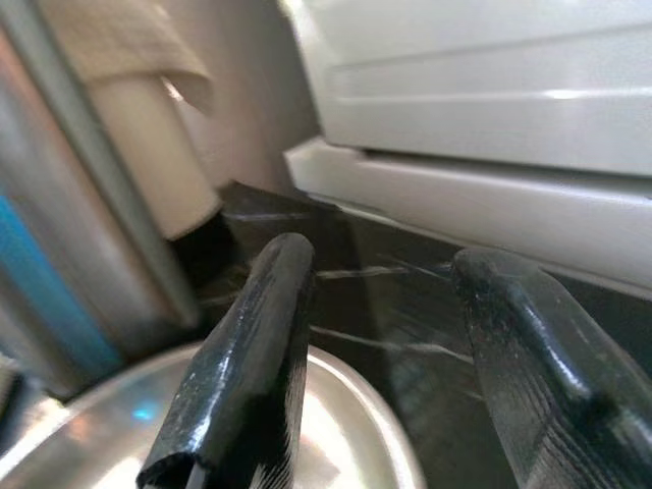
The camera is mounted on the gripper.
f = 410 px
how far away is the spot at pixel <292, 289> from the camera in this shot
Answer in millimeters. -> Approximately 73 mm.
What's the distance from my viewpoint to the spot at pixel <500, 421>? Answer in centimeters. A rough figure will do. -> Approximately 8 cm.
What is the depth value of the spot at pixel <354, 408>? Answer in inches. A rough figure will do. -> Approximately 6 in.
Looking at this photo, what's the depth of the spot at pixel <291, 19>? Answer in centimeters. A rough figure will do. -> Approximately 39 cm.
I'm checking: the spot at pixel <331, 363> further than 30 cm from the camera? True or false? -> False.
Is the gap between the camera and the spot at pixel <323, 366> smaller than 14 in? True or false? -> True.
